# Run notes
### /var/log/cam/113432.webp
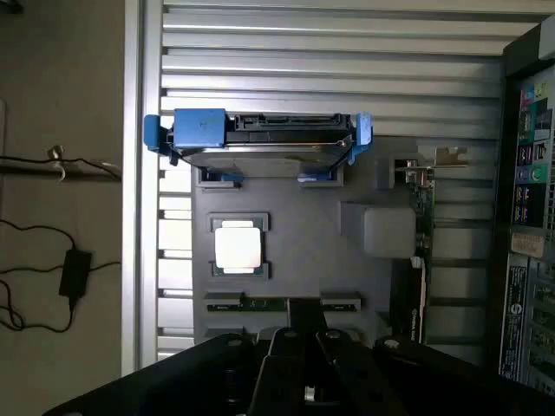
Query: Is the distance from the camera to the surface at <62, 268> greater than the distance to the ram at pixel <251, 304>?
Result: yes
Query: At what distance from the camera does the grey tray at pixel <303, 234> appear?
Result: roughly 327 mm
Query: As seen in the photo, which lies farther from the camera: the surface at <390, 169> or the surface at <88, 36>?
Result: the surface at <88, 36>
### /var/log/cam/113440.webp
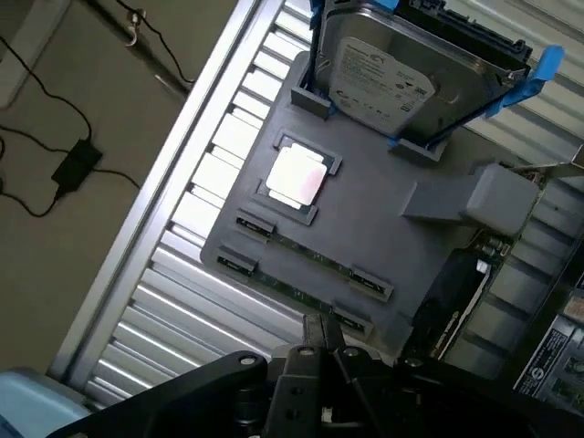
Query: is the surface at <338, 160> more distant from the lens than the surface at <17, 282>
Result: no
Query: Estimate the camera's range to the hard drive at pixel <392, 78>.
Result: roughly 208 mm
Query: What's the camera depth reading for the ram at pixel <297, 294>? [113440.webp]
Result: roughly 315 mm
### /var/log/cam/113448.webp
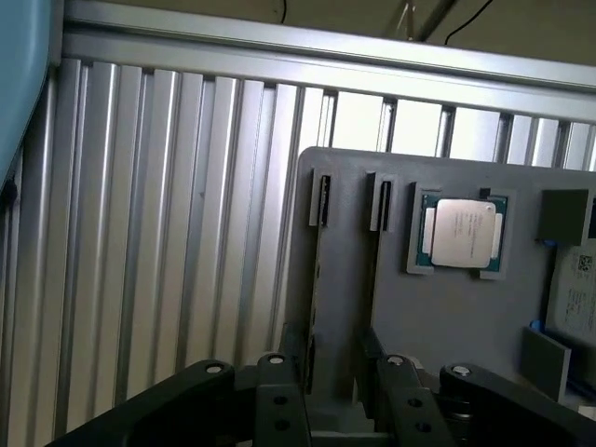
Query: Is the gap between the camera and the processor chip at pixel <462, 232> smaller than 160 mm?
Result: no
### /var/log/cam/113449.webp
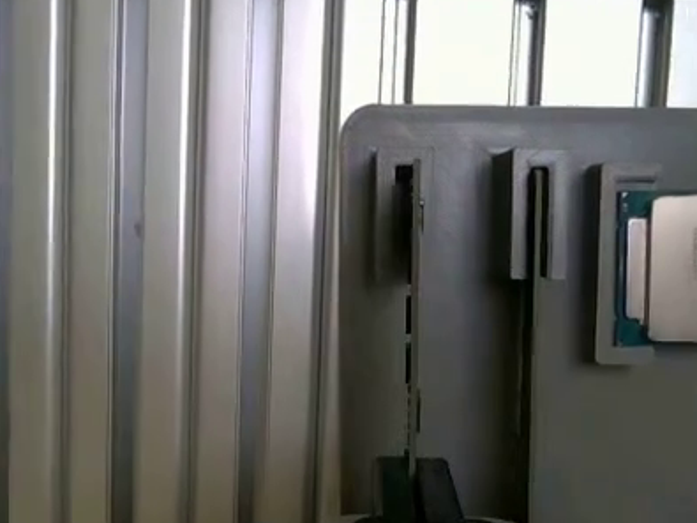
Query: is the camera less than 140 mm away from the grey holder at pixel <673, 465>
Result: no
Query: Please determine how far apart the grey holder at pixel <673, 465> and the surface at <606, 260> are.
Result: roughly 70 mm
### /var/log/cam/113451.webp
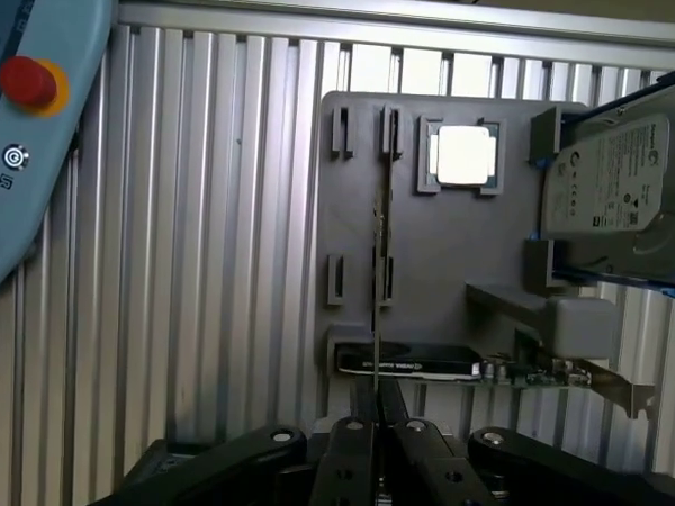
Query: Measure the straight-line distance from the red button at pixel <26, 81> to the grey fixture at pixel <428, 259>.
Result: roughly 293 mm
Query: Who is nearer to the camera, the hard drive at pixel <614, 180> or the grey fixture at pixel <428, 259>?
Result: the hard drive
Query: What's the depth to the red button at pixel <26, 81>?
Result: roughly 274 mm
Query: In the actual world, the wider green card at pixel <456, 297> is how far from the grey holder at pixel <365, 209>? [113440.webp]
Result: roughly 105 mm
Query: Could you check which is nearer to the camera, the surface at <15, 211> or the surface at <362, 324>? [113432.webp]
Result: the surface at <362, 324>
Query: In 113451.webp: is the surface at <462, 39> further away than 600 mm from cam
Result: no
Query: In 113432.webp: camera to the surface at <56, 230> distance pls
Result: roughly 1188 mm
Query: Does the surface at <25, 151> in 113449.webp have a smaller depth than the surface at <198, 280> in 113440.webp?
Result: yes
